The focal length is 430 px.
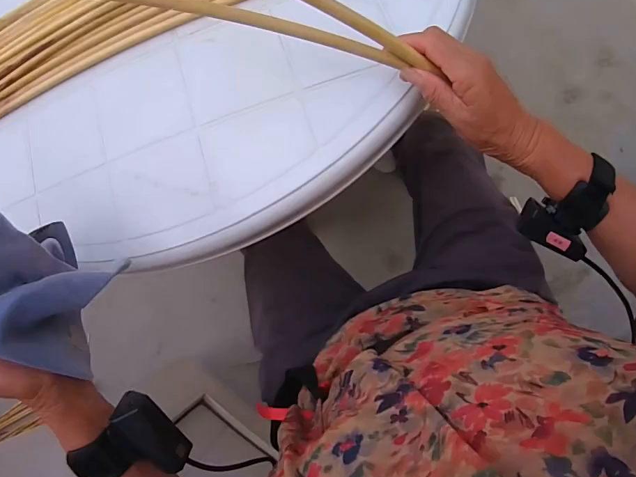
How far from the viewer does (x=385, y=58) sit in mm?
306

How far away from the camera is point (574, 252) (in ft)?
1.144

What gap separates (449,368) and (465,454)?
83 millimetres

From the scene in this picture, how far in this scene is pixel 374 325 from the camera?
0.440 metres

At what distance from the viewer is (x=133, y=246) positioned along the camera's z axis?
0.375 meters

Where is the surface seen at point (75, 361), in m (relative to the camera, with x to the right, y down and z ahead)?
(-0.175, 0.095, 0.272)

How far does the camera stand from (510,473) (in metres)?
0.172

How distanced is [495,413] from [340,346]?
254 millimetres

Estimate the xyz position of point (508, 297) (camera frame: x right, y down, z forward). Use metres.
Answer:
(0.173, 0.054, 0.357)

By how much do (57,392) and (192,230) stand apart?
18.5cm

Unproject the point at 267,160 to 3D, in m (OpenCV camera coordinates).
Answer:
(-0.043, -0.068, 0.370)

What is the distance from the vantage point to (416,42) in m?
0.295

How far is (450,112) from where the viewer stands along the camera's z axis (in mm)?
306

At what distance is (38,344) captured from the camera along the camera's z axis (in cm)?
25.2

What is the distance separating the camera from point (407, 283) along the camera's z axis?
508 millimetres

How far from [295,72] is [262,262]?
298 millimetres
